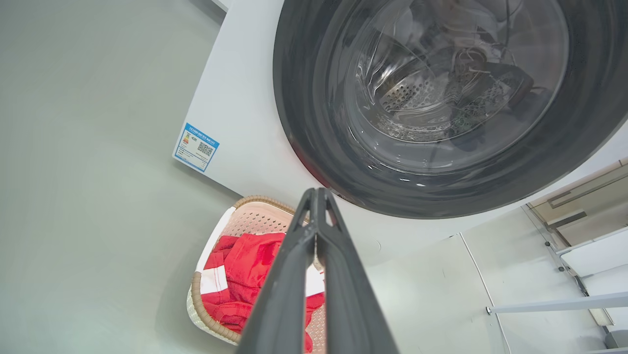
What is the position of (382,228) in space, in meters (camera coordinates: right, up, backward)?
(0.165, -0.099, -0.584)

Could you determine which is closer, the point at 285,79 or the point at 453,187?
the point at 285,79

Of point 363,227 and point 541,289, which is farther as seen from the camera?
point 541,289

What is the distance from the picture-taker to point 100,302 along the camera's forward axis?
0.350 meters

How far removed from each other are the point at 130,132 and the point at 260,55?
15.40 inches

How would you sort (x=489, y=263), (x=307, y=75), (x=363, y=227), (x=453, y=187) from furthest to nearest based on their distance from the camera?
(x=489, y=263) > (x=363, y=227) > (x=453, y=187) > (x=307, y=75)

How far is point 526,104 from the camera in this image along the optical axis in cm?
35.8

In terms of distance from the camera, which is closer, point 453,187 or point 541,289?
point 453,187

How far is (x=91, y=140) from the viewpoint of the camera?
18.42 inches

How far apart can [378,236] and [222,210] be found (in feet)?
1.283

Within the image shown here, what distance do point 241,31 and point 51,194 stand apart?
0.421 m

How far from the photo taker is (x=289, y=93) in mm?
356

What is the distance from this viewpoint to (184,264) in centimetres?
46.1

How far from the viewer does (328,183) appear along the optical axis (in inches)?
18.20

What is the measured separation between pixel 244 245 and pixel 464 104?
0.471 m

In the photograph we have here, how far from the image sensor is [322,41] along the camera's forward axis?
1.026 feet

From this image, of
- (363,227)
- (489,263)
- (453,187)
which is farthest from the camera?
(489,263)

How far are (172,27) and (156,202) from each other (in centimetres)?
68.4

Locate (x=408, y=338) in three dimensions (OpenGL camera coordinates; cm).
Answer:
(29.5, -47.3, -73.9)

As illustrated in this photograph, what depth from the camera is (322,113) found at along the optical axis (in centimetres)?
38.0

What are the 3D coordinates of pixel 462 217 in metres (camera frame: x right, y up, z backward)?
(0.304, -0.060, -0.486)

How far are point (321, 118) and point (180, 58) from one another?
2.121ft

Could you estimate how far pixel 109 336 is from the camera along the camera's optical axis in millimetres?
336
